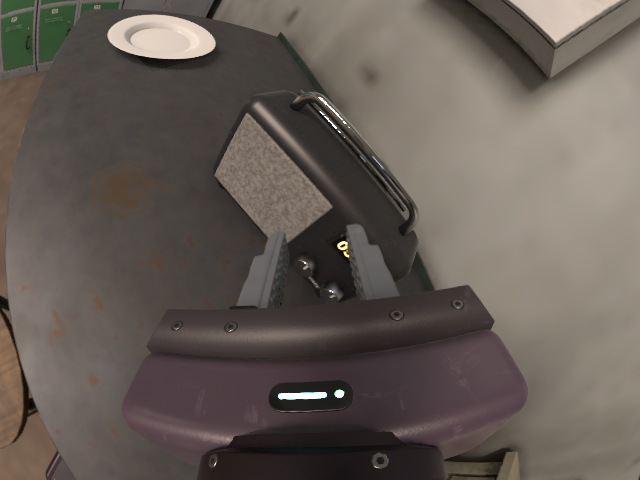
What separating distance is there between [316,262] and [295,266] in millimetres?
25

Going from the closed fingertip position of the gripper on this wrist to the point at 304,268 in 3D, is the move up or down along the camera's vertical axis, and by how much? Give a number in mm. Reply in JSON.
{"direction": "down", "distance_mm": 32}

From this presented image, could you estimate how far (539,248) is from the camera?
36.6cm

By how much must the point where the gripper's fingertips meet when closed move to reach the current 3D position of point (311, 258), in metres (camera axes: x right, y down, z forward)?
(-0.008, 0.020, 0.120)

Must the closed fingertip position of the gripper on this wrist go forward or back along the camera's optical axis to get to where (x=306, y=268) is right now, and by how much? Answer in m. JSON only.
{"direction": "forward", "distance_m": 0.118}

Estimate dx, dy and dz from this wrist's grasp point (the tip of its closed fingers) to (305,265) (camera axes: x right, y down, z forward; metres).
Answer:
(-0.014, 0.028, 0.116)

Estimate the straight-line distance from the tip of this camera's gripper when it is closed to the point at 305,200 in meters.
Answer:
0.093

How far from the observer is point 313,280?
31.5 centimetres

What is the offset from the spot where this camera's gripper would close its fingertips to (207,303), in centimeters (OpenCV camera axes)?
(-12.6, 7.1, 9.2)

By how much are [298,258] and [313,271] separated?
2.3 cm

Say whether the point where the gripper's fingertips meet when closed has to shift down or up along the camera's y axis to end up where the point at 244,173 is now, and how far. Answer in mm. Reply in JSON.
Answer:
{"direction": "up", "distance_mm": 77}

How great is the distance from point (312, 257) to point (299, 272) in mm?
25

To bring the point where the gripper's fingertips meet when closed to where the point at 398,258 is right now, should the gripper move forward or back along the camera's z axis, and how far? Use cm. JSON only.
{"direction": "forward", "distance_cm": 7.9}

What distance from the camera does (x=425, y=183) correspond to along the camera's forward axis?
1.732ft

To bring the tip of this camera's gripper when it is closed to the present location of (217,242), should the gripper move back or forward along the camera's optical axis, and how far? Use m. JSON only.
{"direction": "forward", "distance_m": 0.130}

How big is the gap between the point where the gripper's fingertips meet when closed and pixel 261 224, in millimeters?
155

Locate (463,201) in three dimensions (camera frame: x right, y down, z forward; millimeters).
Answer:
(311, -83, 473)

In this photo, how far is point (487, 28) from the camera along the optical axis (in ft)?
1.019

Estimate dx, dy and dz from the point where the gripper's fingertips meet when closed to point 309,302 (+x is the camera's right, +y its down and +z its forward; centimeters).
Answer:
(-1.3, 8.7, 17.7)

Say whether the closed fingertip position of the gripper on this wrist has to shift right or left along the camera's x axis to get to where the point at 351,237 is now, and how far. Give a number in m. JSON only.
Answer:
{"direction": "right", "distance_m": 0.020}
